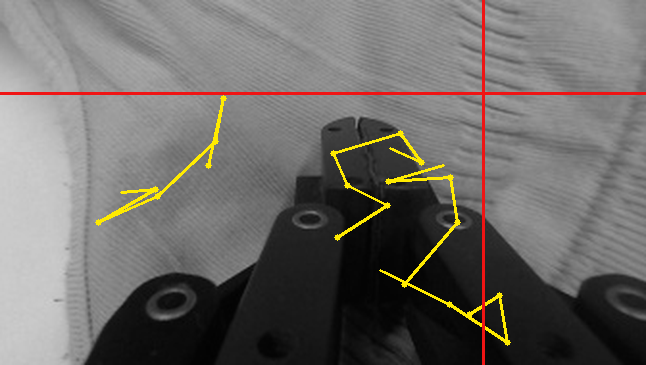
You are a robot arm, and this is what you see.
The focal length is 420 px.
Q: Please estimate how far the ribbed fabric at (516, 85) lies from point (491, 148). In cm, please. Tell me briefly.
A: Roughly 2.6 centimetres.
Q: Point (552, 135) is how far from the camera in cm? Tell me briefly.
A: It's about 12.1 centimetres away.
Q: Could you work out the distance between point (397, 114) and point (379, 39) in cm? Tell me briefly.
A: My estimate is 3.0 centimetres.
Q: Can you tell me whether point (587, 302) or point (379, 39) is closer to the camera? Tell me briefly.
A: It's point (587, 302).
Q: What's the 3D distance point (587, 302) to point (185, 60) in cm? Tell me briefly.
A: Around 12.4 centimetres, point to point.
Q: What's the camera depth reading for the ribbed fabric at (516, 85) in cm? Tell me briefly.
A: Depth: 12.9 centimetres.
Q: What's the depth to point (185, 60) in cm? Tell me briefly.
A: Looks like 13.3 centimetres.
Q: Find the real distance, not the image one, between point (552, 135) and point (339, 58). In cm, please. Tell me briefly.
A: 7.0 centimetres or so.
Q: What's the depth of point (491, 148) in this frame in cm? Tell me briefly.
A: Close to 12.0 centimetres.
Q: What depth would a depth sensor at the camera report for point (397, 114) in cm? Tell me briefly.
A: Roughly 12.7 centimetres from the viewpoint.
